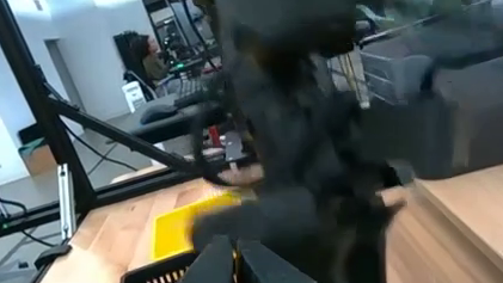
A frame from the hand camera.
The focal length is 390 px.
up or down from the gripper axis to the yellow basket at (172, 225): down
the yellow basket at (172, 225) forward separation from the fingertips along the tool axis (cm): 36.4
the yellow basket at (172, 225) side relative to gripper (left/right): left
